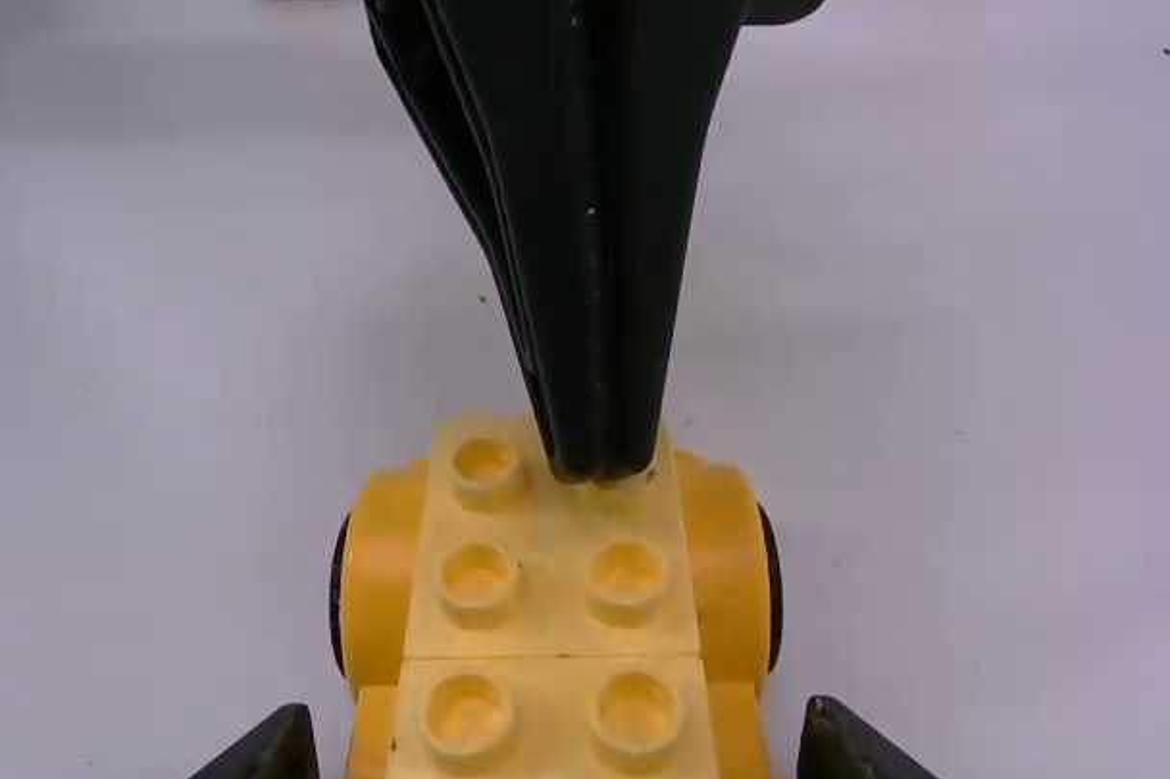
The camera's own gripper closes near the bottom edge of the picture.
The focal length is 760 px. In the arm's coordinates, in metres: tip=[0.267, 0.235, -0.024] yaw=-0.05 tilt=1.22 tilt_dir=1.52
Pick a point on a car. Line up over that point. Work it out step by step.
Car: pixel (391, 568)
Going straight down, the gripper lands at: (562, 745)
Offset right in the image ≈ -0.021 m
Offset up in the image ≈ 0.017 m
Image right, in the arm's axes = (cos(yaw), sin(yaw)) = (cos(-0.05), sin(-0.05)) = (0.999, -0.050)
Image up, in the arm's axes = (-sin(yaw), cos(yaw)) = (0.050, 0.999)
Move = offset right * image right + offset up * image up = -0.021 * (0.999, -0.050) + 0.017 * (0.050, 0.999) = (-0.020, 0.018) m
New position = tip + move = (0.267, 0.235) + (-0.020, 0.018) = (0.247, 0.253) m
Distance to move = sqrt((-0.020)^2 + 0.018^2) = 0.027 m
Lined up already (within 0.02 m)? 0.027 >= 0.02, so no
